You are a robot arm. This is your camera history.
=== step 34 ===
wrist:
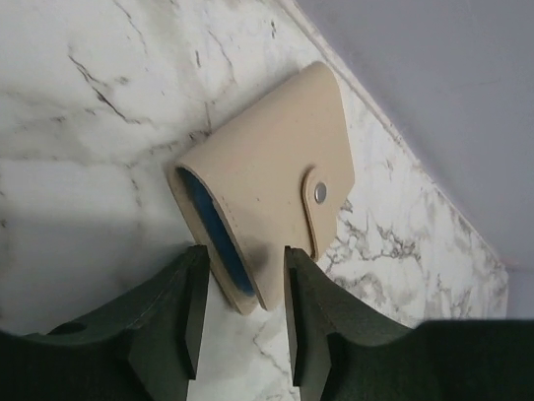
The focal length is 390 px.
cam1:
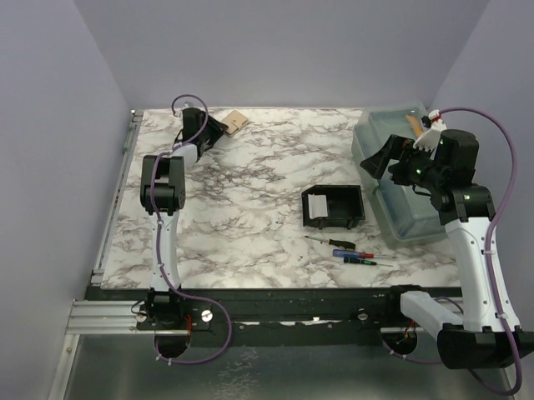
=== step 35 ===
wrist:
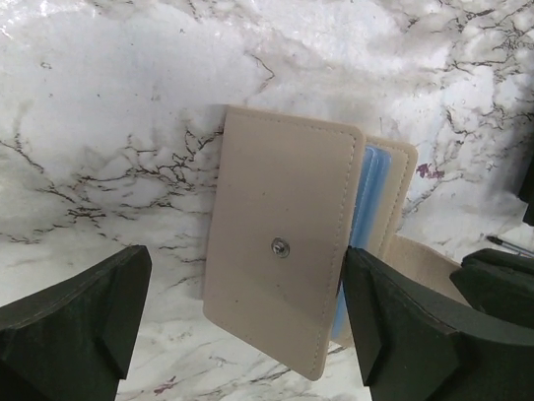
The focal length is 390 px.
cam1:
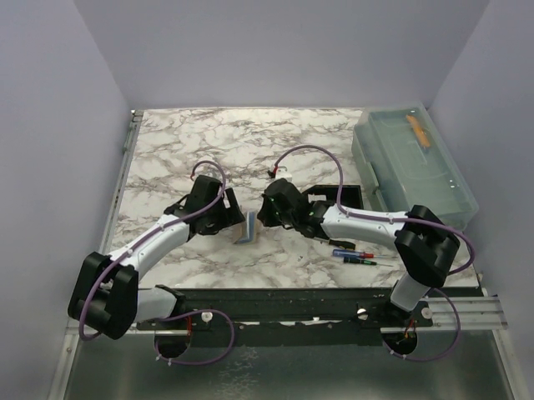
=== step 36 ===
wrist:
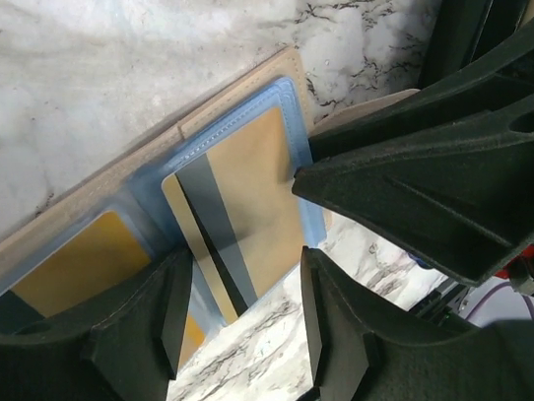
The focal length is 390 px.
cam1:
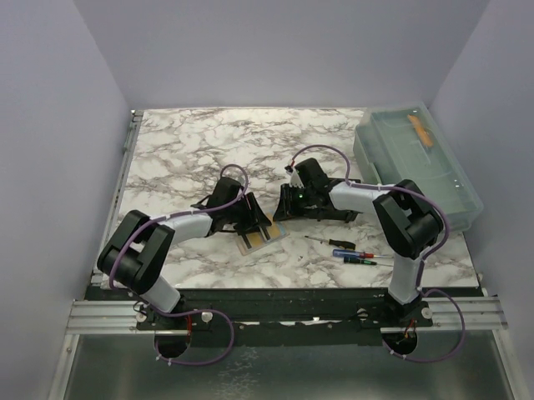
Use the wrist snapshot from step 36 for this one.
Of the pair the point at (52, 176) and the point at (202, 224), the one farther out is the point at (202, 224).
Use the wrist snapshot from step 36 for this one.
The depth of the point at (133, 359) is 8.8 centimetres.
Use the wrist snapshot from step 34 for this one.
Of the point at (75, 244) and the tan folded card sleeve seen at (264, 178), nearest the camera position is the point at (75, 244).
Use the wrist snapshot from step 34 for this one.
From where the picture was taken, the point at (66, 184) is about 11.5 centimetres away.
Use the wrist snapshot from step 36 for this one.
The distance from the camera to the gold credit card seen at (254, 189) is 15.7 centimetres.
